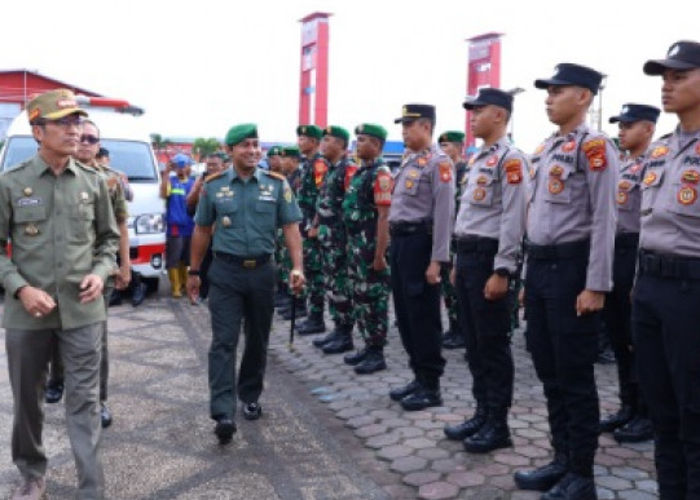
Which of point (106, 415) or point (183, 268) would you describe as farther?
point (183, 268)

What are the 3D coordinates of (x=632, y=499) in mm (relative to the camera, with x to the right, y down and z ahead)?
(1382, 1224, 3531)

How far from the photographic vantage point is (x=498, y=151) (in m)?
4.28

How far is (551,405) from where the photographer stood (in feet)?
12.1

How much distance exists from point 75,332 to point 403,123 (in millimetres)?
2930

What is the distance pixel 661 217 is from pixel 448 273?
447 cm

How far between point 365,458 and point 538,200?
1796 millimetres

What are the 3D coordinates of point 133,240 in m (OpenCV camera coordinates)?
(-2.68, -0.11, 8.80)

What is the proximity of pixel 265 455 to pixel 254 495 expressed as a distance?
0.57 meters

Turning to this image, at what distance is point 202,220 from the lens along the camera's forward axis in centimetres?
468

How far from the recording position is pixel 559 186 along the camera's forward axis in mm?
3483

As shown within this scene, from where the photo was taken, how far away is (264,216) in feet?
15.2

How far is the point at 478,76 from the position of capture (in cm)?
2854

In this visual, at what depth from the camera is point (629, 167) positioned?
5.36 metres

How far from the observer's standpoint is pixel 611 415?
478 centimetres

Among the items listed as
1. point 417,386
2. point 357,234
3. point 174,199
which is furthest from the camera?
point 174,199

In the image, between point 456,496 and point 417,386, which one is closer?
point 456,496

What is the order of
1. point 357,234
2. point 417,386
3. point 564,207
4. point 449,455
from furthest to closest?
point 357,234 > point 417,386 > point 449,455 > point 564,207

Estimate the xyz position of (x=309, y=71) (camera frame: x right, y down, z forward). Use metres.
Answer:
(-1.50, -6.65, 26.48)

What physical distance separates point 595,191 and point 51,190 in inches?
102

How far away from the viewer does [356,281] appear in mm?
6321

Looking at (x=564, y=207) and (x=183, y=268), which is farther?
(x=183, y=268)

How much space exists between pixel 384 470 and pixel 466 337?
0.96m
